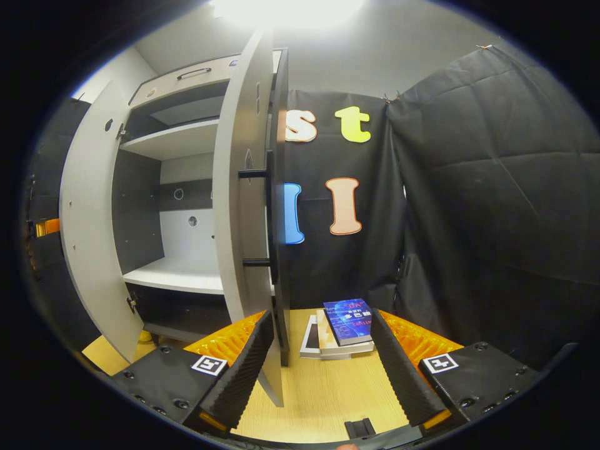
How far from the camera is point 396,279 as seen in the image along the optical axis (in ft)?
3.152

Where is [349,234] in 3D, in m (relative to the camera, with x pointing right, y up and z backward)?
(0.253, -0.052, -1.005)

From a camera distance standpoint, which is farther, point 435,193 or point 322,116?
point 322,116

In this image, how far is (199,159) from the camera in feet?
2.230

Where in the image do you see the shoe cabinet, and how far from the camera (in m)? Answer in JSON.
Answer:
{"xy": [182, 144], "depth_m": 0.500}

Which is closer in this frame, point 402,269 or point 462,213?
point 462,213

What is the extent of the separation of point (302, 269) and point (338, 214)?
0.366 m

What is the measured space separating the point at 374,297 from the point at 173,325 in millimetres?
992

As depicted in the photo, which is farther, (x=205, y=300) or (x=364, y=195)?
(x=364, y=195)

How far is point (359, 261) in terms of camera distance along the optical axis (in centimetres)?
101.7

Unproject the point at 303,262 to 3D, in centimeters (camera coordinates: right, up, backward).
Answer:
(1.5, -21.5, -99.3)

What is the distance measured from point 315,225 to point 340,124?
0.660 metres

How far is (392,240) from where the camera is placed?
3.163 ft

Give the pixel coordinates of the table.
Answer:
(320, 400)

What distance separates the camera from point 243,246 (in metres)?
0.206

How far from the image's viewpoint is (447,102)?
0.503 metres

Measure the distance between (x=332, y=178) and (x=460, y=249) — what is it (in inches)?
27.89

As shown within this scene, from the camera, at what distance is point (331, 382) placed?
403 mm

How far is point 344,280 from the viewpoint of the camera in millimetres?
1021
